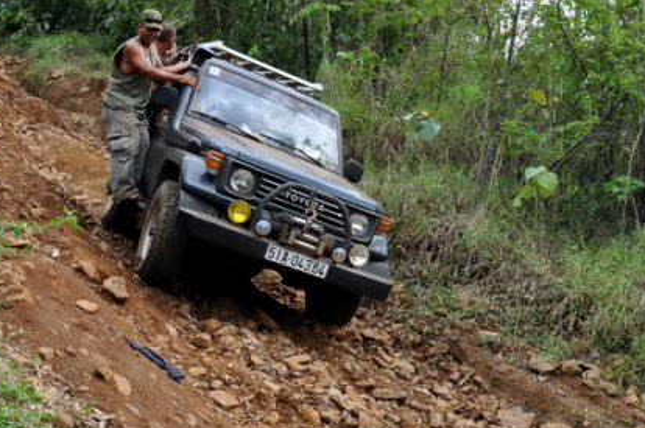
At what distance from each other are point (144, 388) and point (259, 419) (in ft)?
2.84

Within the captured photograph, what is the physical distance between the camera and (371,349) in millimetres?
6569

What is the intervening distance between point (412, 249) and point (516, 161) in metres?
1.78

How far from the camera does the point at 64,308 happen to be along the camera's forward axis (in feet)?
14.6

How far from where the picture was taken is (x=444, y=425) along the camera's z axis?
5409 millimetres

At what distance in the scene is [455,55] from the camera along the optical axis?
33.1ft

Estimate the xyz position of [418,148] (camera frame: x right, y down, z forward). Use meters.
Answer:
(1.09, -0.74, 9.51)

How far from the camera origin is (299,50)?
40.1 ft

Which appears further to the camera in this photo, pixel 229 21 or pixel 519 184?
pixel 229 21

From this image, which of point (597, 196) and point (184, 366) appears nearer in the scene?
point (184, 366)

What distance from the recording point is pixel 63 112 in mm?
13260

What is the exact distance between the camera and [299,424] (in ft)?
15.6

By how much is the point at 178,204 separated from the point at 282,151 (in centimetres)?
125

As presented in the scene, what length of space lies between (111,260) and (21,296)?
6.84 ft

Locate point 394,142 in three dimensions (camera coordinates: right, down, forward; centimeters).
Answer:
(85, -83, 983)

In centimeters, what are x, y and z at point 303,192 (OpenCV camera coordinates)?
(-13, -15, 576)

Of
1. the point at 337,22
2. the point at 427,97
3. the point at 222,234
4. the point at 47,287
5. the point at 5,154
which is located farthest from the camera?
the point at 337,22

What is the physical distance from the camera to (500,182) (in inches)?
343

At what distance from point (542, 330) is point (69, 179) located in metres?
5.13

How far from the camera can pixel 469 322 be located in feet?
23.3

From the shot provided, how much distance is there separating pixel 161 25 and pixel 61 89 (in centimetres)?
770

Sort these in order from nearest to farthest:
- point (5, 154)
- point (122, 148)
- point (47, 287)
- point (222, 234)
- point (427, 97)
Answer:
point (47, 287) → point (222, 234) → point (122, 148) → point (5, 154) → point (427, 97)

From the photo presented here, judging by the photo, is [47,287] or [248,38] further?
[248,38]
